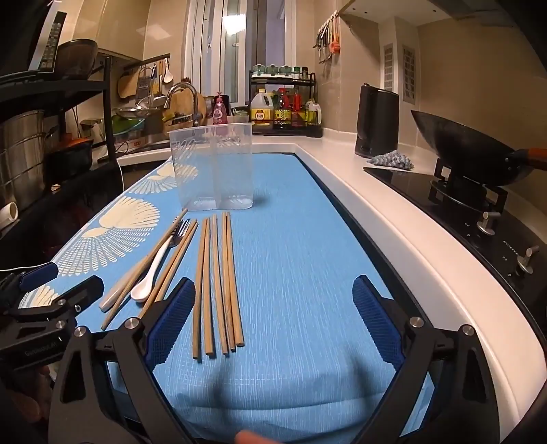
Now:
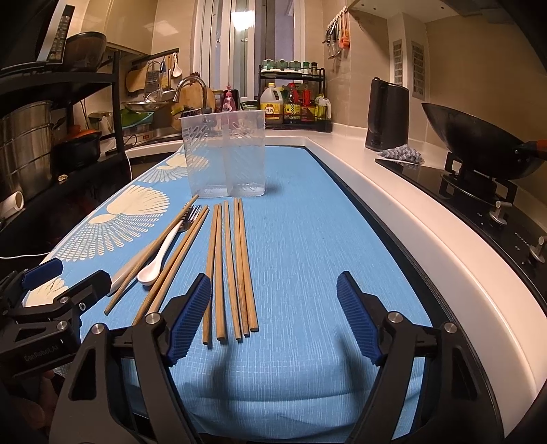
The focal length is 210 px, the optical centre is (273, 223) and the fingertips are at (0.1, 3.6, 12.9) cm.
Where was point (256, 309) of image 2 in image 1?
[242, 324]
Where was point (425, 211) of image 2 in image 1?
[410, 223]
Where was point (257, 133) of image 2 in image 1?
[245, 140]
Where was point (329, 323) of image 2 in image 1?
[311, 339]
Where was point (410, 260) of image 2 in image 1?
[394, 273]
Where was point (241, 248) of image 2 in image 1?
[228, 264]
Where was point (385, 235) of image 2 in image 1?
[371, 247]
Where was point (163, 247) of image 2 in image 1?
[154, 263]
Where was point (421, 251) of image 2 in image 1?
[403, 266]
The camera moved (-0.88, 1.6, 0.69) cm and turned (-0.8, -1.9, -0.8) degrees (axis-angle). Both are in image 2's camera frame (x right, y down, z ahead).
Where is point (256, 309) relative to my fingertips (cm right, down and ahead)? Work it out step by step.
Same point in image 1: (242, 324)
Lens distortion: too large to triangulate
Depth ~ 16.5 cm
Right of the camera ~ -1.4 cm
Down from the camera ~ 7.2 cm
From the fingertips = (right, down, depth) - fingertips = (-1.4, 7.2, 16.5) - (0.1, 3.6, 12.9) = (-1.5, 3.6, 3.6) cm
Between the fingers? no
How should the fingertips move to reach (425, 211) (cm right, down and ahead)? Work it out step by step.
Same point in image 1: (410, 223)
Lens distortion: too large to triangulate
Depth ~ 21.1 cm
Right of the camera ~ 18.9 cm
Down from the camera ~ -1.5 cm
From the fingertips = (right, down, depth) - fingertips = (18.9, -1.5, 21.1) - (0.1, 3.6, 12.9) = (18.8, -5.1, 8.2) cm
Between the fingers? no
